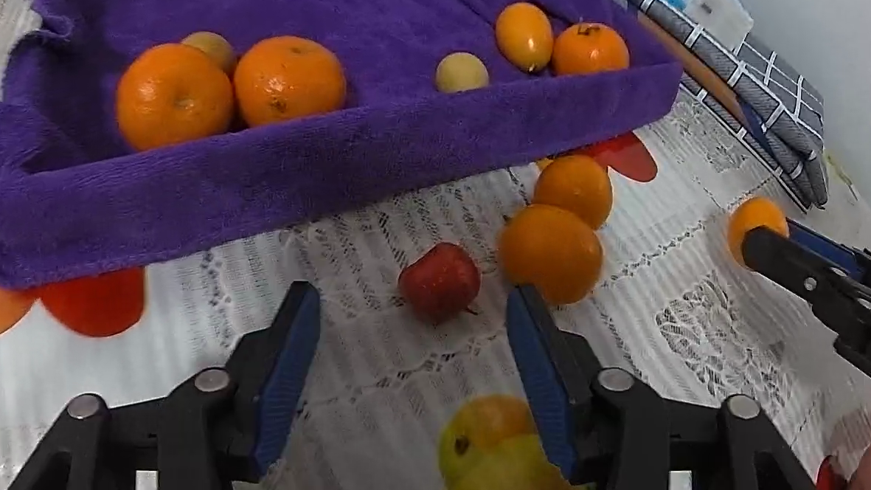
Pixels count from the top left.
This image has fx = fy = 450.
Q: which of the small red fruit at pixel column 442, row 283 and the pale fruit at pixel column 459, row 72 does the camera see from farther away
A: the pale fruit
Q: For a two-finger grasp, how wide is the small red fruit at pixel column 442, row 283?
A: 23mm
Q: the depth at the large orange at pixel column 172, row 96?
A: 126mm
